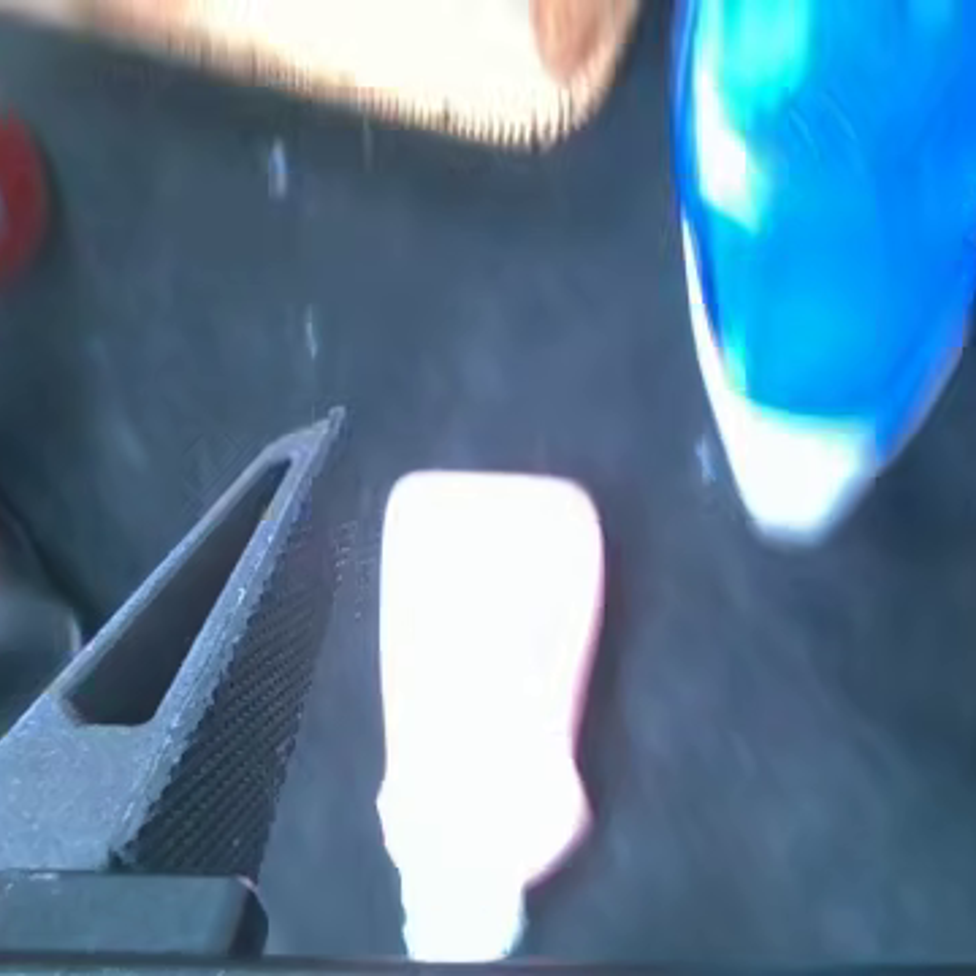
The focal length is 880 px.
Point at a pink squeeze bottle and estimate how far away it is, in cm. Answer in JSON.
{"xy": [492, 540], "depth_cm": 21.7}
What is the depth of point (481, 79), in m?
0.232
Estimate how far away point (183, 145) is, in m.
0.276
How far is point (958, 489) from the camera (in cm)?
22.1
